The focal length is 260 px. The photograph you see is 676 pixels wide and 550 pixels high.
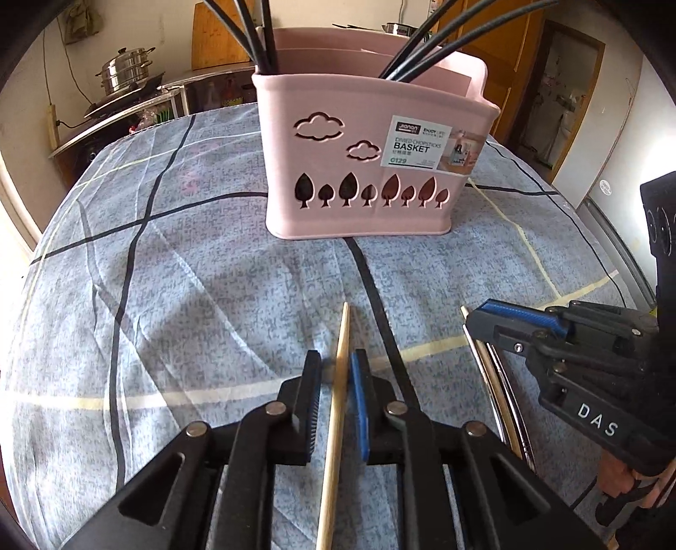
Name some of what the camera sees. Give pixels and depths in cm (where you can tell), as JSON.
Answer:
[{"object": "steel steamer pot", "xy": [125, 70]}, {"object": "cloth-covered table", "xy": [190, 275], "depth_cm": 14.6}, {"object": "wooden chopstick", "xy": [335, 406], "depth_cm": 11.0}]

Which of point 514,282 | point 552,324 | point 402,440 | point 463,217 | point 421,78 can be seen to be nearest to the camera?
point 402,440

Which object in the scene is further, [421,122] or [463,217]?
[463,217]

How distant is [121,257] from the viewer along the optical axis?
0.494 feet

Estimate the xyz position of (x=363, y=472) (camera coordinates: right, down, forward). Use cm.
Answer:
(1.3, 8.2, 9.7)

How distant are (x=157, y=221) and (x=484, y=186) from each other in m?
0.331

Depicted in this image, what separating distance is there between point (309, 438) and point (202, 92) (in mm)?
1442

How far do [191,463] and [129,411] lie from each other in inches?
3.45

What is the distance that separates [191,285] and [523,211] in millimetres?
325

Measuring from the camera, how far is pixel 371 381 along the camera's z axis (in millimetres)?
93

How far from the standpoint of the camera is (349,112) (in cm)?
10.9

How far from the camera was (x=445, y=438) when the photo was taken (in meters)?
0.064

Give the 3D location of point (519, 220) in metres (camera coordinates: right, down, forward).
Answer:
(0.194, -0.074, 0.215)

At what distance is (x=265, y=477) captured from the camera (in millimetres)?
51

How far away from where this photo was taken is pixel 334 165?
0.137 metres

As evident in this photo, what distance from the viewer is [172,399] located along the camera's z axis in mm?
105

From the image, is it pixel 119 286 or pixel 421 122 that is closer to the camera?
pixel 421 122

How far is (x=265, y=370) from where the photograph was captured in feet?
0.396
